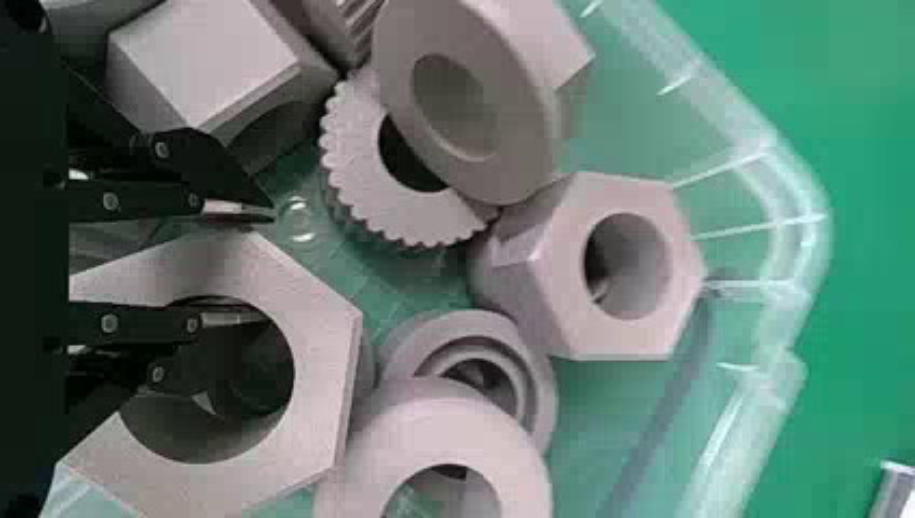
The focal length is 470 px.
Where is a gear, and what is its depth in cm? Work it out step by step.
Location: (408, 210)
Opposite edges: (327, 114), (444, 244)
Apparent size = sqrt((444 - 327)**2 + (244 - 114)**2) = 175 px
True size ~ 8.7 cm
Distance from the camera = focal length * true size / apparent size = 470 * 8.7 / 175 = 23.4 cm
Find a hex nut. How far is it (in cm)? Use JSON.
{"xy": [203, 78], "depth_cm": 18.1}
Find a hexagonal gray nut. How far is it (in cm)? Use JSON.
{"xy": [186, 462], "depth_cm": 14.2}
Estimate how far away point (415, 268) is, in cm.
29.5
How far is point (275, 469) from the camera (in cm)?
14.5
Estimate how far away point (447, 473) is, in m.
0.237
